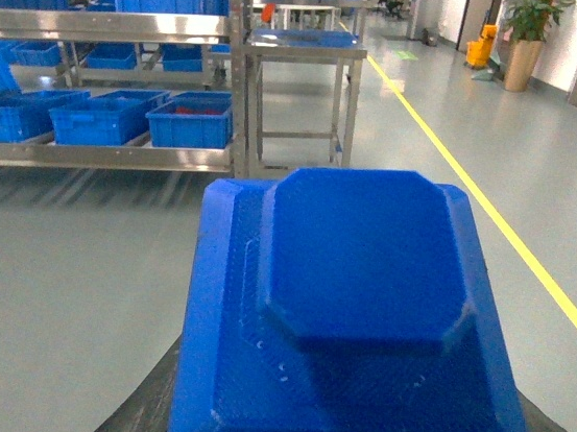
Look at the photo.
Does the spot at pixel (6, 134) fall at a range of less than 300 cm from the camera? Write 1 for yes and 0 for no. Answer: 1
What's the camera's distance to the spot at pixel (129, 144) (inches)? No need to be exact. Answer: 75 in
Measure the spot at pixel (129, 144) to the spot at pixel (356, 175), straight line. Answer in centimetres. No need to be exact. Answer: 201 cm
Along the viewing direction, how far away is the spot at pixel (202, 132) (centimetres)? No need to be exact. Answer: 187 cm
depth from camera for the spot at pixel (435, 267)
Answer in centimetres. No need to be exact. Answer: 6 cm
